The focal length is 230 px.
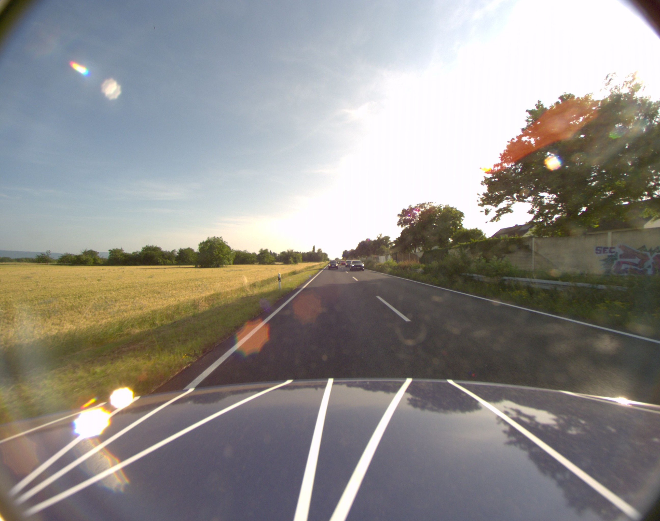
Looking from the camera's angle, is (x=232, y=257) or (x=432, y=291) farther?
(x=232, y=257)

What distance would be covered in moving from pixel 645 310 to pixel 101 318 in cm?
1633

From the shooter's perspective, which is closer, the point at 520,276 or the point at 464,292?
the point at 520,276

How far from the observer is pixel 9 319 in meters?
8.42

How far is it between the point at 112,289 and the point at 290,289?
13690 millimetres

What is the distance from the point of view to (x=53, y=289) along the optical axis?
1683 centimetres

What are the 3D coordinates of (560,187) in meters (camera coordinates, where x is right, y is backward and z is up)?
(21.15, -21.40, 7.02)

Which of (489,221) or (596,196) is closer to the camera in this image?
(596,196)

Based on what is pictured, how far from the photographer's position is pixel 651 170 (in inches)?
679

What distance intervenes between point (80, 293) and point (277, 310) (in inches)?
628

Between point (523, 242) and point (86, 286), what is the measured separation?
130ft

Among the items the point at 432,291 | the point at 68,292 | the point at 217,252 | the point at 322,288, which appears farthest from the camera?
the point at 217,252

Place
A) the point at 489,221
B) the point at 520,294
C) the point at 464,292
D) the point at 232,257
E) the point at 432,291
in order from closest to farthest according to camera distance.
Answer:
the point at 520,294 < the point at 464,292 < the point at 432,291 < the point at 489,221 < the point at 232,257

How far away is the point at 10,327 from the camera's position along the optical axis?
755 centimetres

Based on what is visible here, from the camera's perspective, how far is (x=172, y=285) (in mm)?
19783

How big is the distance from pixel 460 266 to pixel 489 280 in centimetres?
276

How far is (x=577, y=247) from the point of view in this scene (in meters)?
18.3

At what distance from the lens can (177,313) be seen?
10.1 meters

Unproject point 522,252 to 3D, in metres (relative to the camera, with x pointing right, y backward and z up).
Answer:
(19.48, -23.55, 1.09)

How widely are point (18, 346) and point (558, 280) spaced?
15.1 m

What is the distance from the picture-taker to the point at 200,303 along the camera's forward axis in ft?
40.1

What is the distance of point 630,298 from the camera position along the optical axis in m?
5.21

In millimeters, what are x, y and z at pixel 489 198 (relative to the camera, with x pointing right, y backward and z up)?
(18028, -26443, 7332)
